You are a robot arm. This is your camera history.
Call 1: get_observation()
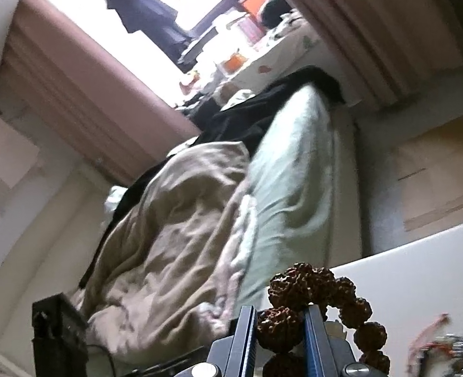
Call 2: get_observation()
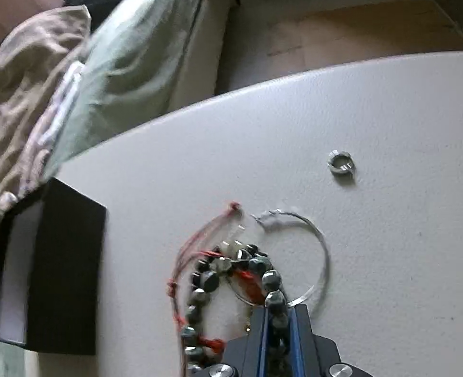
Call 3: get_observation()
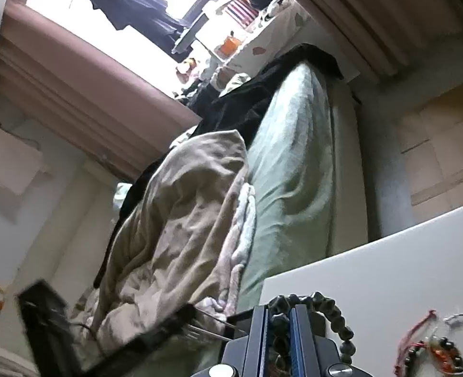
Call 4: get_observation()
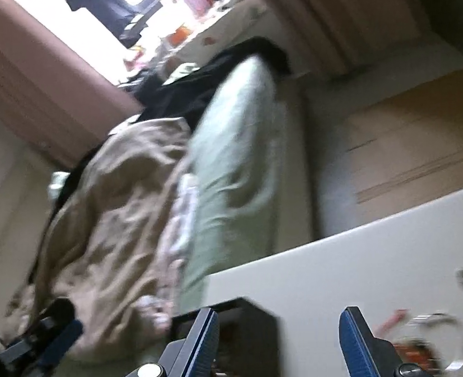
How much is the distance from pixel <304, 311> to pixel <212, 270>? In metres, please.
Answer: Looks like 0.200m.
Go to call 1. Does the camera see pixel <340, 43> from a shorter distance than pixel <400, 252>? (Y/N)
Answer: N
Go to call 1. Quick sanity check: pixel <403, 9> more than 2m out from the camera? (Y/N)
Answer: N
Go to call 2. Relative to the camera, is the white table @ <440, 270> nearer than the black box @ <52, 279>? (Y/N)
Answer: Y
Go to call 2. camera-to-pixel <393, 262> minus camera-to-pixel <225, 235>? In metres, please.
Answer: Estimated -0.048m.
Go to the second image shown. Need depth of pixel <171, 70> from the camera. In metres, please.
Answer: Somewhere near 0.610m.
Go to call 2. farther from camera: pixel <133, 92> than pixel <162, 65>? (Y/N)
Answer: N
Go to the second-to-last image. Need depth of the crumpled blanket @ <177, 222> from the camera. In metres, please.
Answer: Looks like 0.673m.
